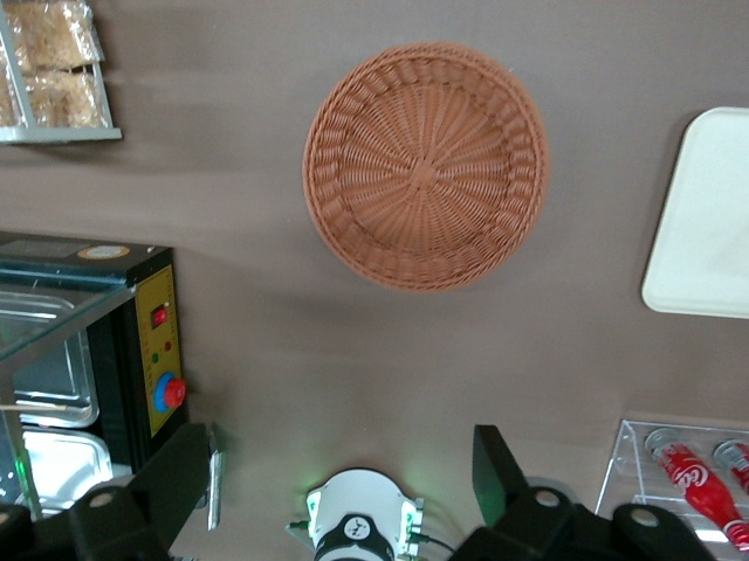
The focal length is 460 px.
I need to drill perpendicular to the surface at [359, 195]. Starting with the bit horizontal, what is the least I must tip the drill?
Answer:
86 deg.
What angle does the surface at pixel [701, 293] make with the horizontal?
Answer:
1 deg.
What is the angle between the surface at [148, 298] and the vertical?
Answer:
1 deg.
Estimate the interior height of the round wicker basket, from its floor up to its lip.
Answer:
4.9 cm.
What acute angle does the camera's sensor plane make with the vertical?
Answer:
71 deg.
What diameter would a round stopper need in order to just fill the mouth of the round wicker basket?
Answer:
27.7 cm.
